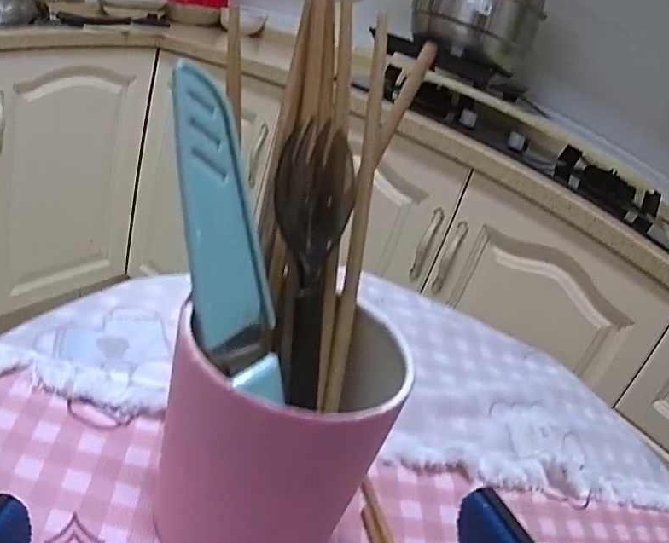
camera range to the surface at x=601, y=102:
1.178 metres
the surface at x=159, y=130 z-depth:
1.217 metres
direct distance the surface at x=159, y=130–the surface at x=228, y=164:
1.156 metres
